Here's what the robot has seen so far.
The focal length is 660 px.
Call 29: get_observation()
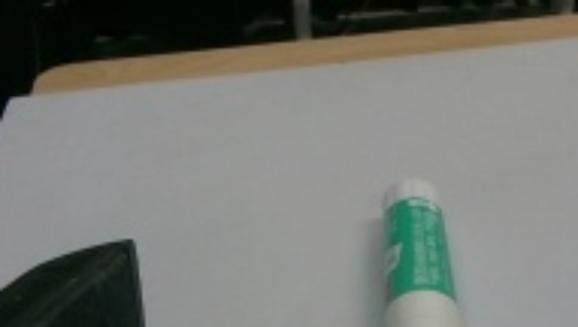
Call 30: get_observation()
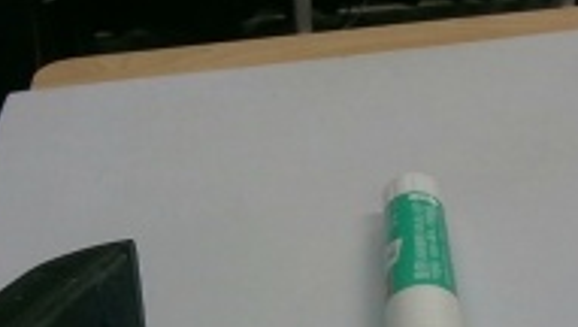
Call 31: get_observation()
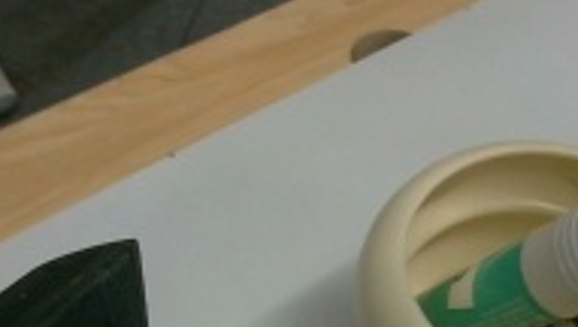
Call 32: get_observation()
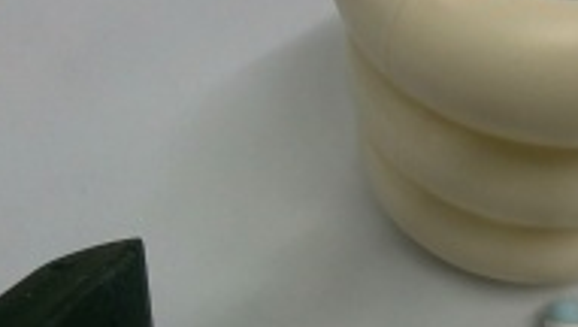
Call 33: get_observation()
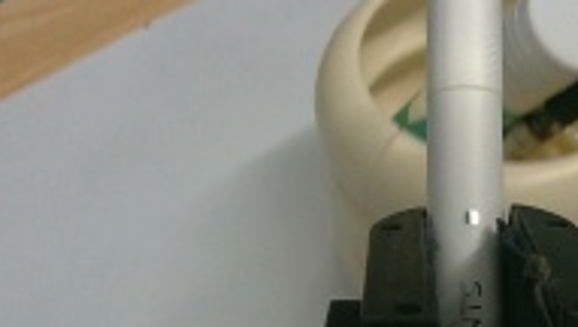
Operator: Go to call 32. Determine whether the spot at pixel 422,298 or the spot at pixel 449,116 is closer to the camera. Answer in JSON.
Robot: {"result": "spot at pixel 449,116"}
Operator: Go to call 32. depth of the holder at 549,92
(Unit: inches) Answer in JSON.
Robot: {"result_in": 4.4}
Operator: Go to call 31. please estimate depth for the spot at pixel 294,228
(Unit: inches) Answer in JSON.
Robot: {"result_in": 12.0}
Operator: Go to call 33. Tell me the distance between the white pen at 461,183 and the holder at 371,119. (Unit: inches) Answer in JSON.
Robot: {"result_in": 3.4}
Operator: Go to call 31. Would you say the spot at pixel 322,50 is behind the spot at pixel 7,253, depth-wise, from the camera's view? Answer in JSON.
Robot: {"result": true}
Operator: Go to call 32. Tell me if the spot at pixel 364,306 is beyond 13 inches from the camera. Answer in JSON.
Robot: {"result": false}
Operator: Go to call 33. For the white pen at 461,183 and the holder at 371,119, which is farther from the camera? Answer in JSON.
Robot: {"result": "holder"}
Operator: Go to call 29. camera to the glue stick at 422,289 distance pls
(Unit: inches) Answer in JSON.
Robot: {"result_in": 8.4}
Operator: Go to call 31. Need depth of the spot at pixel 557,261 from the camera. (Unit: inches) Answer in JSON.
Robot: {"result_in": 6.0}
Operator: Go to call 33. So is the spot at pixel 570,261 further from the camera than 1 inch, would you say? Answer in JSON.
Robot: {"result": true}
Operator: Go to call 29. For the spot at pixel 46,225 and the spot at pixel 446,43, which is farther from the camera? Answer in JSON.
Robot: {"result": "spot at pixel 446,43"}
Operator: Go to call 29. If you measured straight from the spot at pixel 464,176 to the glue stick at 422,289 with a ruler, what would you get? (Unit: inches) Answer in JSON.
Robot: {"result_in": 4.5}
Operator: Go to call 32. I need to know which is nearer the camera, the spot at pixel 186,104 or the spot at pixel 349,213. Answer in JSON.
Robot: {"result": "spot at pixel 349,213"}
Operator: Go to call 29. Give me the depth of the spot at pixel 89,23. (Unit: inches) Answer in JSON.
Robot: {"result_in": 76.2}
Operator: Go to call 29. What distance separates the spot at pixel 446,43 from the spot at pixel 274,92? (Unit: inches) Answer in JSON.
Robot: {"result_in": 6.9}
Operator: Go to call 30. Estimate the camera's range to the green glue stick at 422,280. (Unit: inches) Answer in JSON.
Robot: {"result_in": 8.4}
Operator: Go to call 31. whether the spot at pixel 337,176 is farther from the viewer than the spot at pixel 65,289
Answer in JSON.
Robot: {"result": true}
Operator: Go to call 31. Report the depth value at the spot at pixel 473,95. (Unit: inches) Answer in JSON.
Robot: {"result_in": 13.9}
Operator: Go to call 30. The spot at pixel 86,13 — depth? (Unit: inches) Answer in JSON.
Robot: {"result_in": 75.2}
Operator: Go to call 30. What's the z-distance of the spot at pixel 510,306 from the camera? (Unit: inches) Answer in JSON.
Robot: {"result_in": 9.1}
